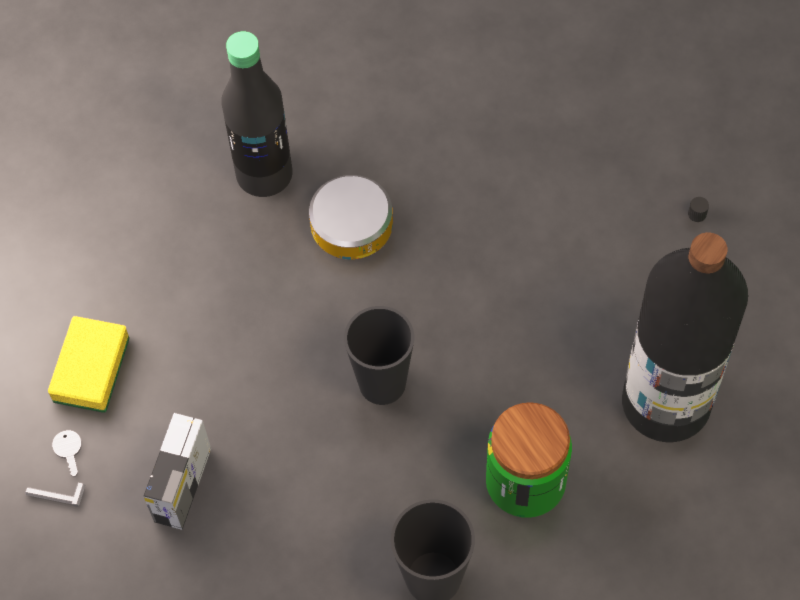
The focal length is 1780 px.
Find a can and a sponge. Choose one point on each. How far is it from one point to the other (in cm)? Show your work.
Can: pixel (351, 217), depth ≈ 180.9 cm
Sponge: pixel (89, 364), depth ≈ 174.9 cm
Gap in the image plane ≈ 29.5 cm
Depth gap = 180.9 − 174.9 = 6.0 cm
Straight-line distance = √(gap in the image plane² + depth gap²) = √(29.5² + 6.0²) = 30.1 cm
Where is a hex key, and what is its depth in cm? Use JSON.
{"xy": [58, 496], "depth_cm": 170.7}
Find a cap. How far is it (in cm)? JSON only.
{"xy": [698, 209], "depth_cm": 182.2}
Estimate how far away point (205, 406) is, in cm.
175.5
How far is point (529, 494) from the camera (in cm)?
163.5
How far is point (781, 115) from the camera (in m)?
1.895
